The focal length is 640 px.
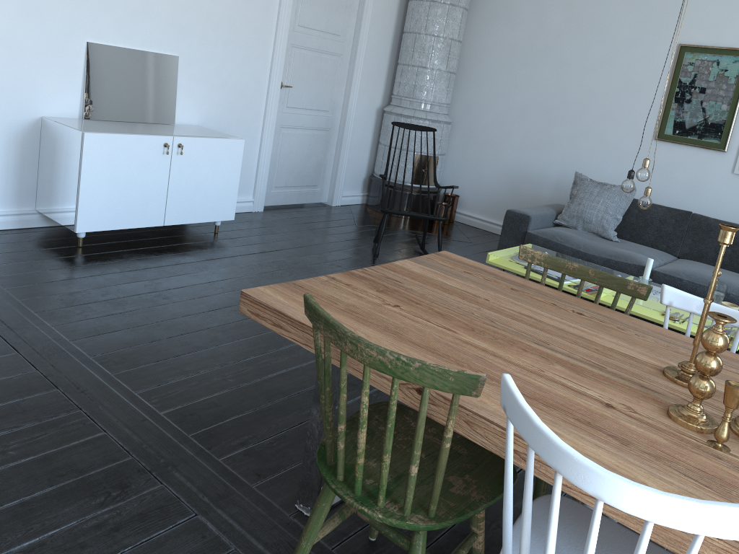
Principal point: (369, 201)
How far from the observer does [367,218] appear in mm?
6150

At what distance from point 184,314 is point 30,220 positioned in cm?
163

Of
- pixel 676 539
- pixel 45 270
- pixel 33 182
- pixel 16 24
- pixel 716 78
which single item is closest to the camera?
pixel 676 539

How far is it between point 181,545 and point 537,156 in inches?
201

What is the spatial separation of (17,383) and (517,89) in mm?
5095

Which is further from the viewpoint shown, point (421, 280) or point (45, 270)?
point (45, 270)

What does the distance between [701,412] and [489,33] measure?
5.52m

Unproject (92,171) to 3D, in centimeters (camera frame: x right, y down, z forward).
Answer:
(-166, -18, 381)

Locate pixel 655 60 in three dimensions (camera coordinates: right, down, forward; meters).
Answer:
(2.45, -1.21, 5.45)

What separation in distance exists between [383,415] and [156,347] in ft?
4.88

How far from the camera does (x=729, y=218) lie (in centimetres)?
515

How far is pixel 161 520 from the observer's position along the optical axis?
181 centimetres

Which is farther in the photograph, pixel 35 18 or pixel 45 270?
pixel 35 18

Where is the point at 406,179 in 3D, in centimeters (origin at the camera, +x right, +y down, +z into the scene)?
(37, -22, 639)

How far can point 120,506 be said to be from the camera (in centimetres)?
184

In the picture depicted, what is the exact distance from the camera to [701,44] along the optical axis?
5.22m

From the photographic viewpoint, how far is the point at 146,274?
12.1ft

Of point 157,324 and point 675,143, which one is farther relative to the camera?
point 675,143

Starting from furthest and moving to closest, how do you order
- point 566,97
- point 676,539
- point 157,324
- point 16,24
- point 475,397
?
point 566,97, point 16,24, point 157,324, point 475,397, point 676,539

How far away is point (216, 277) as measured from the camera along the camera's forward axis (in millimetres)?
3832

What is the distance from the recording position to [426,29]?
6174 mm

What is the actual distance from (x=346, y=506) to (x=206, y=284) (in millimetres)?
2242

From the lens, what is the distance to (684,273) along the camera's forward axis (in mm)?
4359
